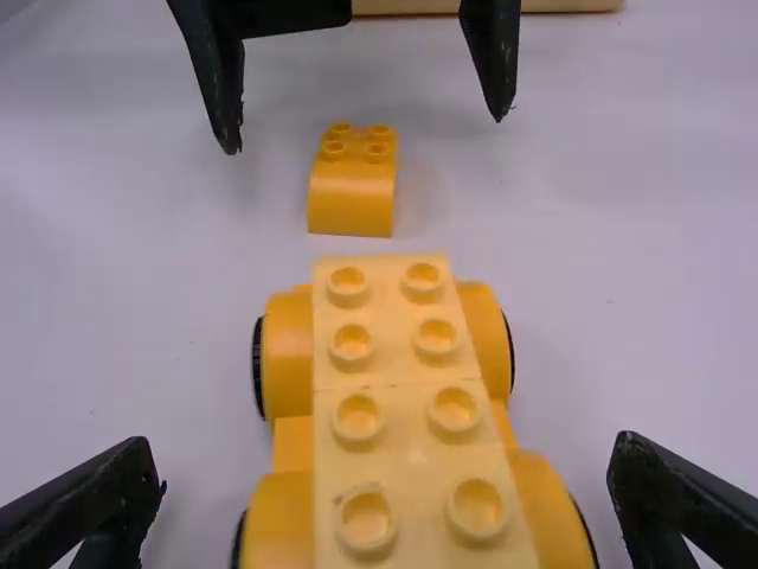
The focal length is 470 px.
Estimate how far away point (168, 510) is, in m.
0.11
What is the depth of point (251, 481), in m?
0.11
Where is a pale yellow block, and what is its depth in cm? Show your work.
Location: (415, 465)
Edge pixels: (314, 473), (511, 473)
Span in pixels = 511 - 314 = 197 px
Physical span ≈ 3.1 cm
Depth = focal length * physical span / span in pixels = 470 * 3.1 / 197 = 7.4 cm
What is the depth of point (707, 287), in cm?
16.0
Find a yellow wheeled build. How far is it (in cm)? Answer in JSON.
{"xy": [383, 360], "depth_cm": 8.8}
